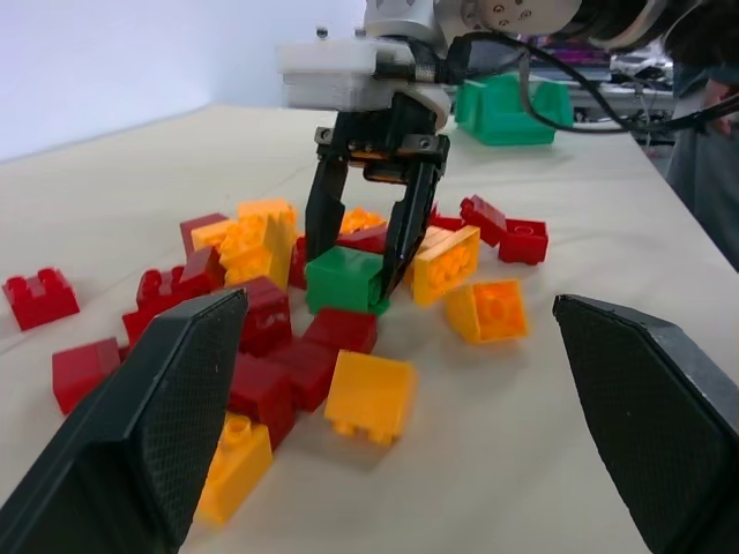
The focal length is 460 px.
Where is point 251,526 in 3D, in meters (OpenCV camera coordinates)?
(-0.040, 0.085, 0.154)

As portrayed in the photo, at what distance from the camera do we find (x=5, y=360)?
0.233 meters

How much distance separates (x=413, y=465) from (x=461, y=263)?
141 millimetres

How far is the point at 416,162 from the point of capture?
241mm

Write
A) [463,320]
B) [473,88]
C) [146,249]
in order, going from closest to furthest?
[463,320] < [146,249] < [473,88]

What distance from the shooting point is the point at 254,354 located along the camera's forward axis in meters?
0.220

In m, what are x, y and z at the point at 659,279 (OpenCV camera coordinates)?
(0.196, 0.001, 0.303)

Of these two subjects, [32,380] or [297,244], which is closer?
[32,380]

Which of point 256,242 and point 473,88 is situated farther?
point 473,88

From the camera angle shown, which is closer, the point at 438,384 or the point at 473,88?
the point at 438,384

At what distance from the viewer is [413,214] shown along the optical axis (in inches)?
9.47

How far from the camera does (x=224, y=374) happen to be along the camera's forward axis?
0.286ft

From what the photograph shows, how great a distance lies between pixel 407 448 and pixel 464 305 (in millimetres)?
84

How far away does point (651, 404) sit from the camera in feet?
0.226

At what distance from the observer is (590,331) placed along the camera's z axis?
0.088m

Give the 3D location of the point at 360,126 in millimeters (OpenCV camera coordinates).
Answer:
(-5, -81, 241)

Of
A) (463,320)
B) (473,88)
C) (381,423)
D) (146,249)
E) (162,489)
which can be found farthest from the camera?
(473,88)

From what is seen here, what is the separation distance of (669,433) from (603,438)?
1.8 cm

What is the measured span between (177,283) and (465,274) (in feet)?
0.566

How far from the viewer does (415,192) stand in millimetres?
241

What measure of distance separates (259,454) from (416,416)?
0.068 m

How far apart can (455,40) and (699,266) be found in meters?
0.236

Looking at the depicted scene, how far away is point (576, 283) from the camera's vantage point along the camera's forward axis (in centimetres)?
29.8
